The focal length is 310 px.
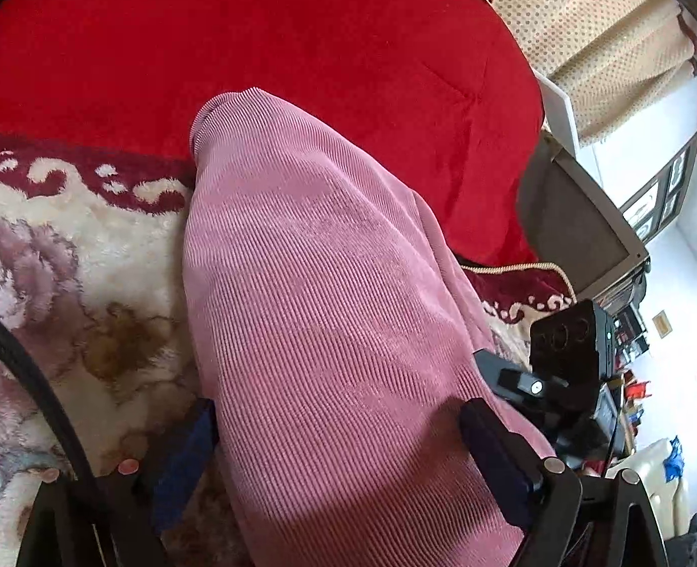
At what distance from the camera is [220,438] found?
0.097 metres

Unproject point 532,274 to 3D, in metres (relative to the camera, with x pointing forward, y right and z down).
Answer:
(0.596, 0.403, -0.029)

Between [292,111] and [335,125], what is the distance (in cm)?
17.9

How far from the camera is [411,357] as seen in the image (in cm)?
11.7

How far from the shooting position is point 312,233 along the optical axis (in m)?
0.135

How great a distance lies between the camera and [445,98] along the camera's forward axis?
1.360 ft

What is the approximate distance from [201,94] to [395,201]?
0.241 meters

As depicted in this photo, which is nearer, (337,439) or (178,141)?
(337,439)

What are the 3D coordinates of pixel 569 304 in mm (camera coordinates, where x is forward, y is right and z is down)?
(576, 505, 34)

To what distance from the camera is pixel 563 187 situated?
798mm

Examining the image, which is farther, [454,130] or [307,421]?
[454,130]

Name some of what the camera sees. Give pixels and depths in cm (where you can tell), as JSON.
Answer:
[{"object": "red cushion", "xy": [240, 44]}, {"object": "pink corduroy garment", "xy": [330, 353], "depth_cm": 10.7}, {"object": "floral blanket", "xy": [39, 250]}]

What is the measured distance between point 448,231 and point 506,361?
1.248 ft

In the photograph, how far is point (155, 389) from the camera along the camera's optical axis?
0.410ft

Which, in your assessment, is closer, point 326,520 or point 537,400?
point 326,520

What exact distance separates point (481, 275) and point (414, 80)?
0.390 meters

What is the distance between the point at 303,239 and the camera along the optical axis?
0.132 metres

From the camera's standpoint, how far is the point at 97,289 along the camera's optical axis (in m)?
0.132
